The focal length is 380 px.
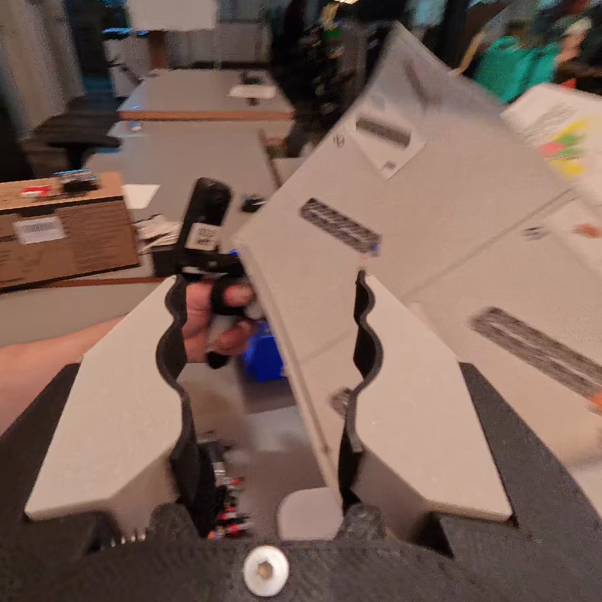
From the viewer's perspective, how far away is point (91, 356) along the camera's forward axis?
0.09 m

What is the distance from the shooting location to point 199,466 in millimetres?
382

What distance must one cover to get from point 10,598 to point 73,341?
419 mm

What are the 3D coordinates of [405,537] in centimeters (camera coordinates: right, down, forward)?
(1.9, 4.3, 6.9)

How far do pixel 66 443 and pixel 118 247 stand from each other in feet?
2.28

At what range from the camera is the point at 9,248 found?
0.59m

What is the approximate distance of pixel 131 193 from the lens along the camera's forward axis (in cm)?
98.7

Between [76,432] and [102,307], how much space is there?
2.097 ft

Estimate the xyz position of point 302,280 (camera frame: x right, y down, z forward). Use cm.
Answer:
(0.0, -1.6, 31.7)

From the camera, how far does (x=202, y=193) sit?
1.315ft

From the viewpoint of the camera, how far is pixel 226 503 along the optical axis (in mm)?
365

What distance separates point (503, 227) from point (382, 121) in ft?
0.43

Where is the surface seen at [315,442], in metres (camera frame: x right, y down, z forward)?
(0.008, 0.091, 0.241)

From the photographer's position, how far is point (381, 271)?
285mm

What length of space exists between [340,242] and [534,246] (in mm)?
135

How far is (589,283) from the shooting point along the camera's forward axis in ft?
0.68

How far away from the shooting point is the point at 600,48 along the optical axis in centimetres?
443.6

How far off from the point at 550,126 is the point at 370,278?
0.863 feet
